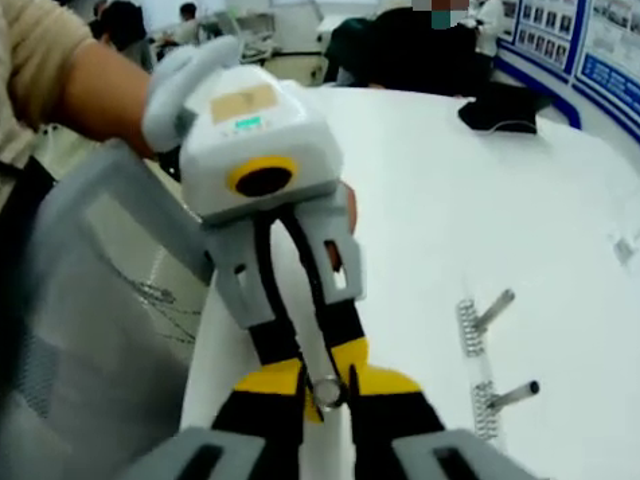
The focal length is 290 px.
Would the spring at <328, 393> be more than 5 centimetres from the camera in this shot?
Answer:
yes
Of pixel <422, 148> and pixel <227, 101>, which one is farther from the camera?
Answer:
pixel <422, 148>
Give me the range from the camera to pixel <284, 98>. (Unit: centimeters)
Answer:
about 9.4 centimetres
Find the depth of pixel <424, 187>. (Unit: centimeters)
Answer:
about 35.2 centimetres
